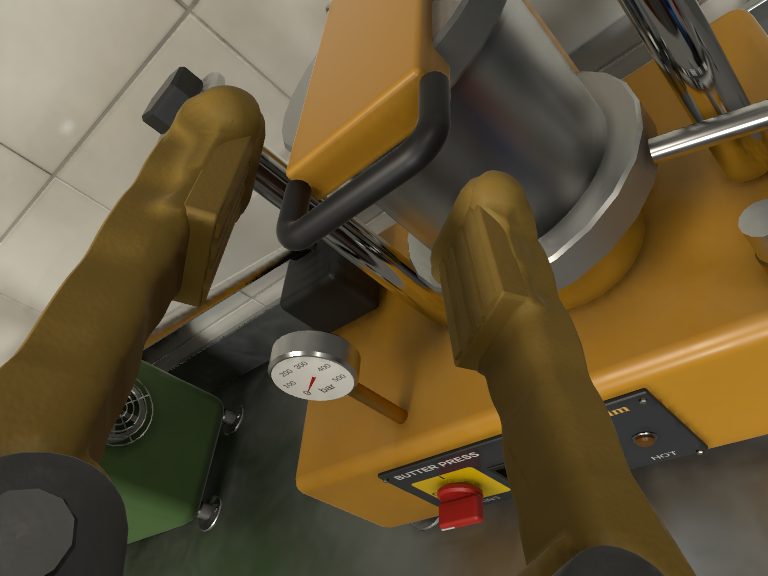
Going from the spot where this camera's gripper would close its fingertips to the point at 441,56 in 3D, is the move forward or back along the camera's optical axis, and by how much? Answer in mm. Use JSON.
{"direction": "forward", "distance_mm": 112}

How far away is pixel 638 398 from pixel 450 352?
5.72 inches

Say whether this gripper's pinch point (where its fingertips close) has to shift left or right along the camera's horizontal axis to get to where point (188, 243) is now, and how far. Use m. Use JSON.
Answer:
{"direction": "left", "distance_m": 0.026}

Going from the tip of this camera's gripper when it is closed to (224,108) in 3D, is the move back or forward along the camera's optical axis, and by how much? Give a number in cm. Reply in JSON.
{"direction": "back", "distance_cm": 2.2}

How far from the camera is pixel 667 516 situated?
424 mm

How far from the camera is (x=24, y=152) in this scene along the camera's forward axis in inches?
27.22

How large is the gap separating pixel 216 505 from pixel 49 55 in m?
0.615

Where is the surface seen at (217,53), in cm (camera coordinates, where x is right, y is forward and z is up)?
(-16.5, 58.1, 23.3)

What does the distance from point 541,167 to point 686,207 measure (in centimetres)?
13.1

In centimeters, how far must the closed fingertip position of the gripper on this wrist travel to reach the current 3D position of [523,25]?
19.2

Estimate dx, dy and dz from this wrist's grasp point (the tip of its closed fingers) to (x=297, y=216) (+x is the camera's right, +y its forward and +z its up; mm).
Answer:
(-30, 117, 8)

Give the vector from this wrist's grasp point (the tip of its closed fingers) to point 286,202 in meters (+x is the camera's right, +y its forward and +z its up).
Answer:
(-0.036, 0.122, 0.015)

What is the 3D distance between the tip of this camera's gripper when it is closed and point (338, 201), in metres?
0.088

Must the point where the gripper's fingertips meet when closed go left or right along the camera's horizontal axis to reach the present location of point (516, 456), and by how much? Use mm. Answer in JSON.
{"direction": "right", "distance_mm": 28}

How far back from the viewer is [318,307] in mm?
548

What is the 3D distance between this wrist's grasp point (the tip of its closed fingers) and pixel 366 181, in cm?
8.0

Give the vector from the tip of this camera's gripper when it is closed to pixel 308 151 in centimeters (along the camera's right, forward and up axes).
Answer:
(-2.6, 12.2, 3.8)

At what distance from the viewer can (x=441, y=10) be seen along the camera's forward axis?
0.835 ft

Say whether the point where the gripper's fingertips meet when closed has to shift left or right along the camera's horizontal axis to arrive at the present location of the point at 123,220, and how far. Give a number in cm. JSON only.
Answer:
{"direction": "left", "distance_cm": 3.2}

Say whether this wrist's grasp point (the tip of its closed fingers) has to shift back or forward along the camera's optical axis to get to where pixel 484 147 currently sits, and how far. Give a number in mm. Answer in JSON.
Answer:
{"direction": "forward", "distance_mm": 147}
